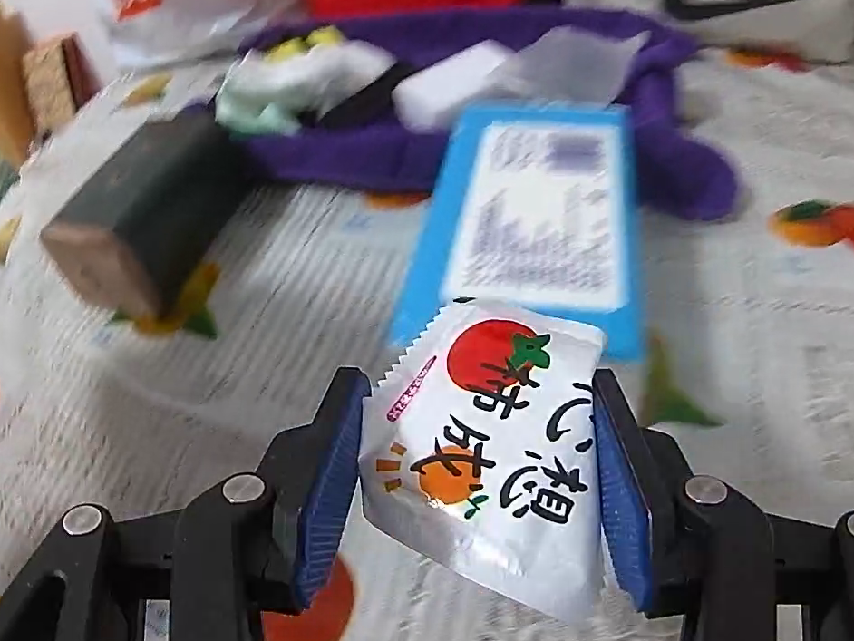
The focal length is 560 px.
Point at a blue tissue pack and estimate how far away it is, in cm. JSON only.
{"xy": [537, 214], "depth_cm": 22.6}
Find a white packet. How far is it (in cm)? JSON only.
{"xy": [491, 459], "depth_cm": 10.2}
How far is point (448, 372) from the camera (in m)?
0.12
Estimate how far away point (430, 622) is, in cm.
16.4
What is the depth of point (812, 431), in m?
0.20
